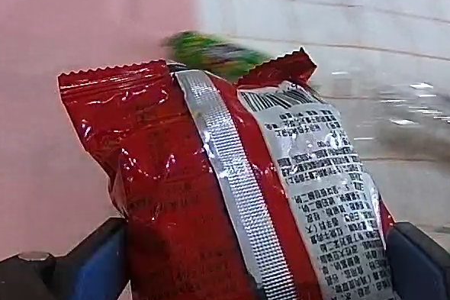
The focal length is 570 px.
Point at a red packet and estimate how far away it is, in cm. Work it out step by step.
Pixel: (260, 222)
Edge pixels: (128, 264), (374, 187)
Size in the image = √((374 − 128)² + (264 − 187)²) = 258 px
Real size ≈ 6.5 cm
Distance = focal length × real size ÷ size in the image = 570 × 6.5 ÷ 258 = 14.4 cm
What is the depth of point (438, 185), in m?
0.367
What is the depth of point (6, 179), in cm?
28.3
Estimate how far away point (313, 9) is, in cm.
44.7
